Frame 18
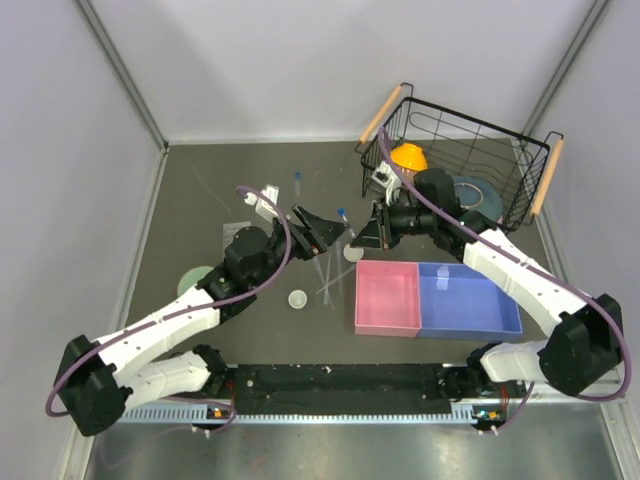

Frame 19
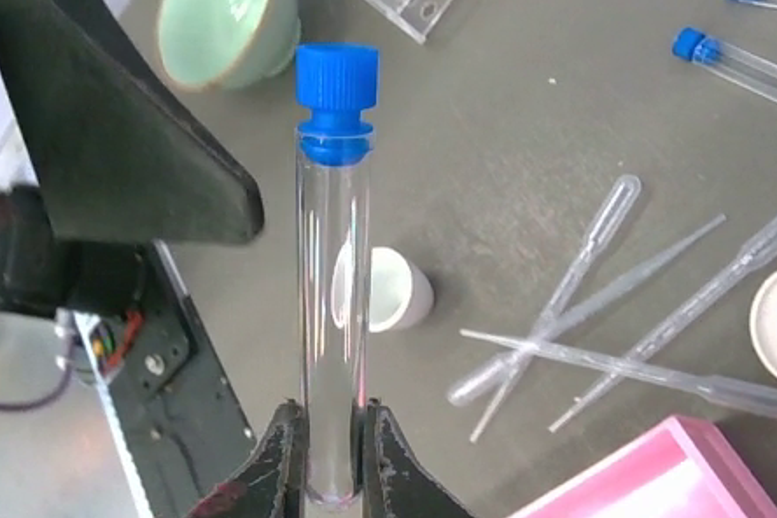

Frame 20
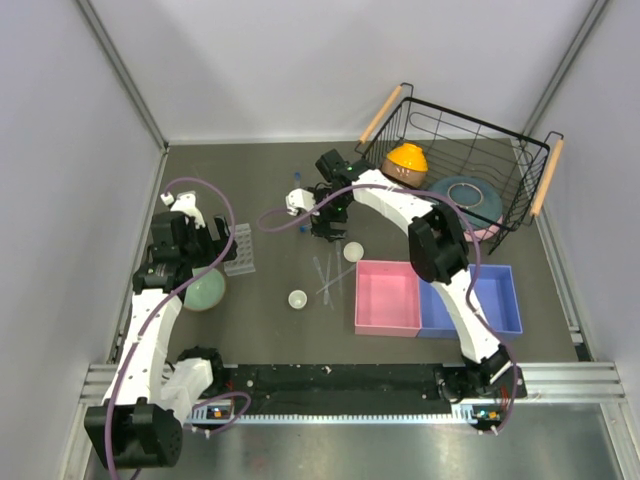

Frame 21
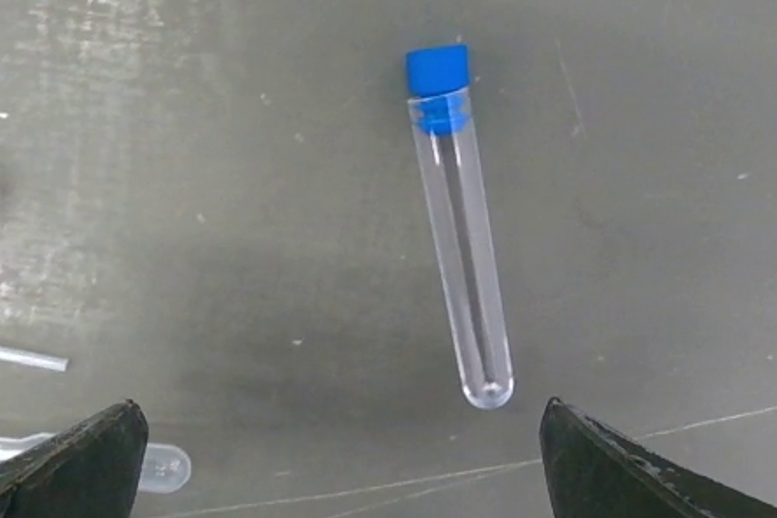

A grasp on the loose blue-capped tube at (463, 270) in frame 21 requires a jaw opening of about 1.4 cm.
